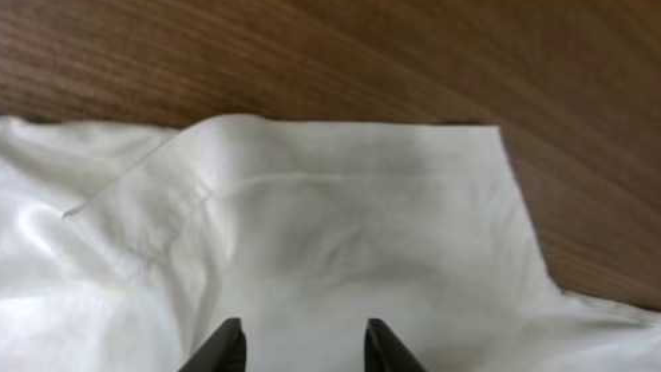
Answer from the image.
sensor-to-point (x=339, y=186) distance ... 17 centimeters
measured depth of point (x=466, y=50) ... 18 centimeters
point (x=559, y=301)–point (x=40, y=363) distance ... 24 centimeters
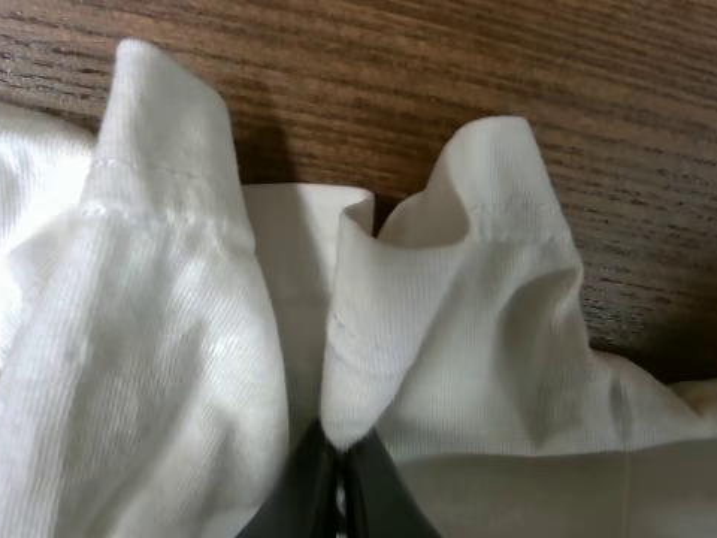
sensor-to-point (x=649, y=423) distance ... 10 centimeters
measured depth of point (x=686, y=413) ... 11 centimeters
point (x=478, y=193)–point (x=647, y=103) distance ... 4 centimeters
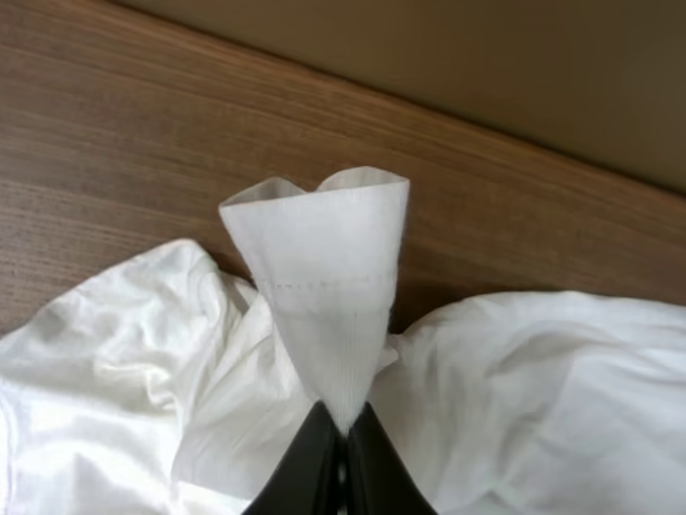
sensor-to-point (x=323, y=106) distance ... 26 centimeters
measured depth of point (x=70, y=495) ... 21 centimeters
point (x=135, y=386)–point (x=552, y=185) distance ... 26 centimeters
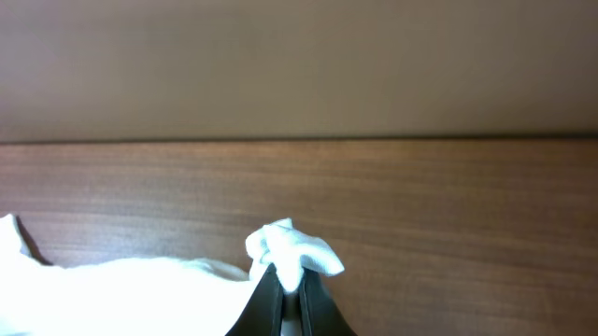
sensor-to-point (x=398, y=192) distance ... 32 centimeters
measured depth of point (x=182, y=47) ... 23 centimeters
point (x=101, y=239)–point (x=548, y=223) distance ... 47 centimeters
